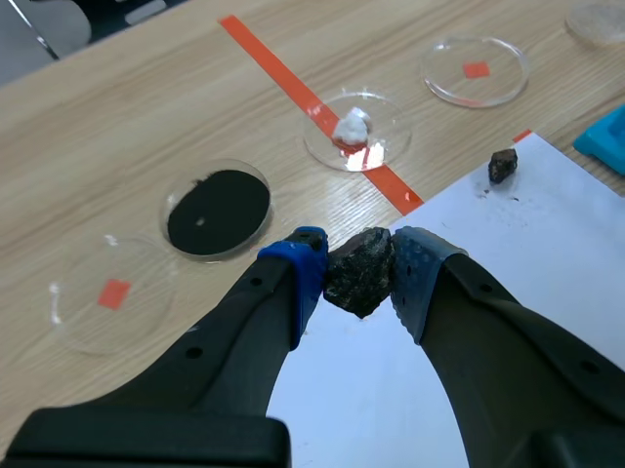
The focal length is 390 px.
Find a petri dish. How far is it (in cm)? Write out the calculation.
Pixel: (472, 72)
Opposite edges: (422, 69), (527, 74)
Span in pixels = sqrt((527 - 422)^2 + (74 - 69)^2) = 105 px
True span ≈ 9.3 cm
Depth = focal length * true span / span in pixels = 390 * 9.3 / 105 = 34.5 cm
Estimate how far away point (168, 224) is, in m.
0.297
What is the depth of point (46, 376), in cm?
25.1
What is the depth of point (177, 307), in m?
0.267
